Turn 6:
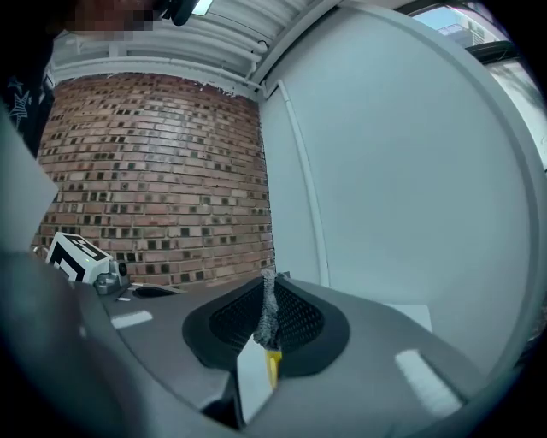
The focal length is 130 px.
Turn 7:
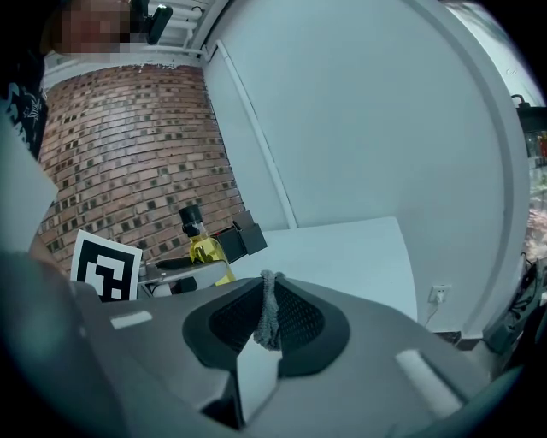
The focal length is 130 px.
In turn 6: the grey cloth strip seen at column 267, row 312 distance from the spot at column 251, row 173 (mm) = 915
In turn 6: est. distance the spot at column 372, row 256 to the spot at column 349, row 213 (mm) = 191
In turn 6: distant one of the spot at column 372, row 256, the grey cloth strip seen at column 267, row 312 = spot at column 372, row 256
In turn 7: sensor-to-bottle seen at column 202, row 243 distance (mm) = 183
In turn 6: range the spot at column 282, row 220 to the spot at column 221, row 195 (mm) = 415
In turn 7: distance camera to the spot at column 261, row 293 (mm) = 91
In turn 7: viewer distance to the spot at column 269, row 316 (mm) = 87
